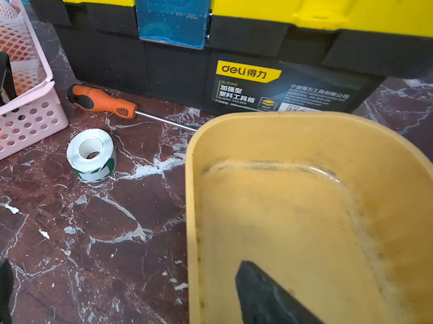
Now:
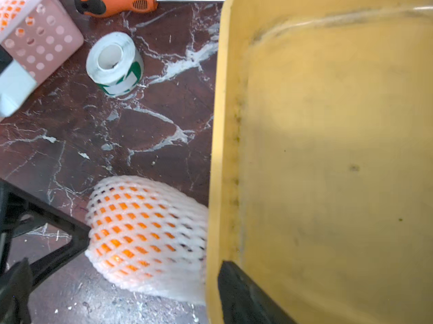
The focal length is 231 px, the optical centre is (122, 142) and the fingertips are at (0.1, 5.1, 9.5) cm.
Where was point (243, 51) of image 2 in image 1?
[197, 178]
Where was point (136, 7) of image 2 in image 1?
[119, 112]
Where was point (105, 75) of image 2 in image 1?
[83, 164]
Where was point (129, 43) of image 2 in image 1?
[109, 141]
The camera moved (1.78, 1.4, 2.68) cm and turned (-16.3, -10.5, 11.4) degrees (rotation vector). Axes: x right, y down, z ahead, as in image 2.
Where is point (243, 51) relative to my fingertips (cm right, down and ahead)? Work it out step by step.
Same point in image 1: (197, 178)
Lens distortion: small, but non-square pixels can throw off triangulation
Depth by eye: about 18.9 cm
Right of the camera: about 10.0 cm
Down from the camera: about -6.9 cm
Offset = (right, down, depth) - fingertips = (10.0, -6.9, 18.9) - (0.1, 5.1, 9.5) = (9.9, -12.0, 9.4) cm
Between the fingers? no
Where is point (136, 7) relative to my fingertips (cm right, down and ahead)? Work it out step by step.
Same point in image 1: (119, 112)
Lens distortion: small, but non-square pixels can throw off triangulation
Depth by eye: about 24.9 cm
Right of the camera: about 1.6 cm
Down from the camera: about -13.6 cm
Offset = (right, down, depth) - fingertips = (1.6, -13.6, 24.9) - (0.1, 5.1, 9.5) = (1.5, -18.7, 15.4) cm
Between the fingers? no
